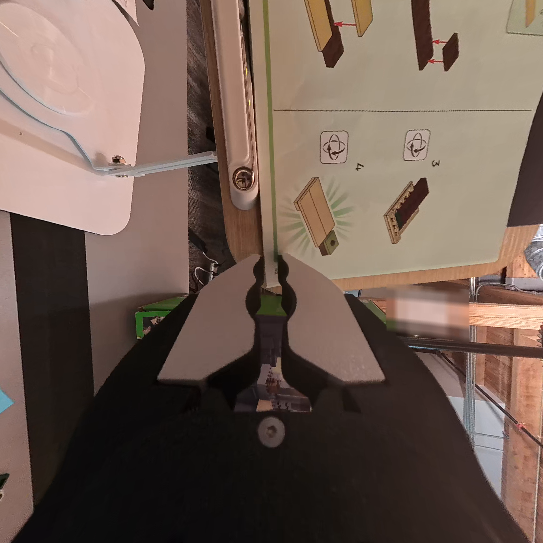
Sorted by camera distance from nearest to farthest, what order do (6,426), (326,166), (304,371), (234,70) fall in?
(304,371), (234,70), (326,166), (6,426)

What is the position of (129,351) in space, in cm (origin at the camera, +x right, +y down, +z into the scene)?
(-4.4, 2.5, 7.1)

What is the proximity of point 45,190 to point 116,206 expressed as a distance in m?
0.058

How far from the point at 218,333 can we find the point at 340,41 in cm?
14.4

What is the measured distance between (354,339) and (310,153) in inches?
3.90

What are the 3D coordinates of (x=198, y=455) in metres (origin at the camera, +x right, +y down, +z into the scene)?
(-0.015, 0.037, 0.046)

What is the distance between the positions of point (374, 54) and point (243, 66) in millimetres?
66

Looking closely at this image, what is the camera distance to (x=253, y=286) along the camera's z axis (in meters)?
0.100

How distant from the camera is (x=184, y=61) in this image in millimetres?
329

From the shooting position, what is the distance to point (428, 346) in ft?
3.656

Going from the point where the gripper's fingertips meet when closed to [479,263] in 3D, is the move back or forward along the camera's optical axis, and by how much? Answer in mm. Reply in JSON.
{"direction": "forward", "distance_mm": 26}

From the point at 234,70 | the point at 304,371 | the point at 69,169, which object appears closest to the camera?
the point at 304,371

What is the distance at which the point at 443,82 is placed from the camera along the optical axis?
12.5 cm

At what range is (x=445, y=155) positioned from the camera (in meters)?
0.139

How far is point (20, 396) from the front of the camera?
0.540 ft

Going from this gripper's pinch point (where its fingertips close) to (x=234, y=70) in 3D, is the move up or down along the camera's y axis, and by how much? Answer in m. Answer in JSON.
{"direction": "up", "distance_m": 0.081}

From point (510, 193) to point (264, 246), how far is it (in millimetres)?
173

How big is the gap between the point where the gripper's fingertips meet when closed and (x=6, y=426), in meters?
0.218

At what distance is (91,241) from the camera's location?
21.1 centimetres

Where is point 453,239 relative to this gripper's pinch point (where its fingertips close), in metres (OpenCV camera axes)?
(0.127, -0.014, 0.015)

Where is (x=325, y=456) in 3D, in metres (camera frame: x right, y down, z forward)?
(0.011, 0.037, 0.046)

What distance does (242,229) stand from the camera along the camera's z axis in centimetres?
14.1

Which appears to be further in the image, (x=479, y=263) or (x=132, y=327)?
(x=132, y=327)

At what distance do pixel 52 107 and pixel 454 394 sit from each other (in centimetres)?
521.5

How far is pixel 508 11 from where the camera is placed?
120mm

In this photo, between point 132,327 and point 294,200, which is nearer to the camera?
point 294,200
